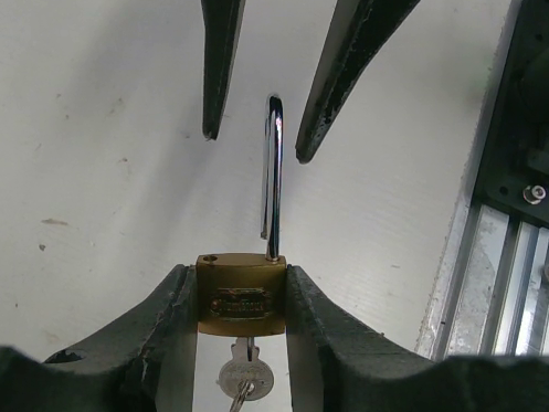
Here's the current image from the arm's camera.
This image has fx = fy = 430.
[request] hey which is further back, the point at <275, 108> or the point at <328, 150>
[reply] The point at <328, 150>
[request] Estimate the distance from the camera to the point at <310, 299>. A rough figure will do.
[reply] 109 millimetres
[request] Tell me which of the point at <333, 8> and the point at <75, 91> is more distant from the lens.
[reply] The point at <333, 8>
[request] What distance separates the point at <91, 45> from the camera? A rough figure will do.
[reply] 290 millimetres
[request] Given 430 millimetres, is the point at <302, 97> nearer the camera than that?
[reply] Yes
